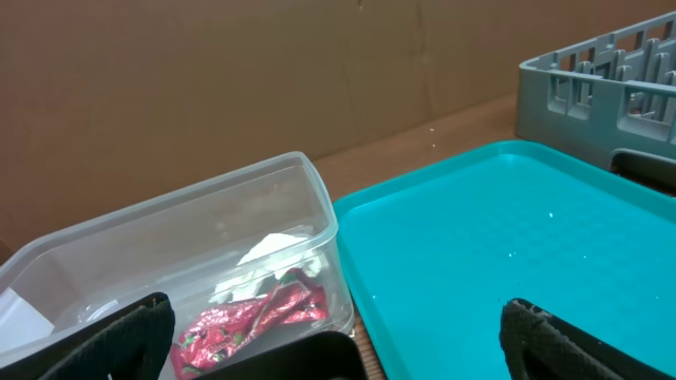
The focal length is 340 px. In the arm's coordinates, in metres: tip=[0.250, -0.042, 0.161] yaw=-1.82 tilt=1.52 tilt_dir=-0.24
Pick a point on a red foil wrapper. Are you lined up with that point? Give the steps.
Red foil wrapper: at (230, 323)
Going straight down, the gripper lands: below the picture
Gap right in the picture ≈ -0.128 m
Gap up in the picture ≈ 0.135 m
Picture right, in the arm's axes = (cos(yaw), sin(yaw)) = (cos(-1.82), sin(-1.82)) = (-0.247, -0.969)
Picture up, in the arm's axes = (-sin(yaw), cos(yaw)) = (0.969, -0.247)
Move = gap right × picture right + gap up × picture up = -0.128 × (-0.247, -0.969) + 0.135 × (0.969, -0.247) = (0.162, 0.091) m
Target = tip + move = (0.250, -0.042) + (0.162, 0.091) = (0.412, 0.049) m
Length of the move = √(0.162² + 0.091²) = 0.186 m
Lined up (within 0.02 m)? 0.186 ≥ 0.02, so no
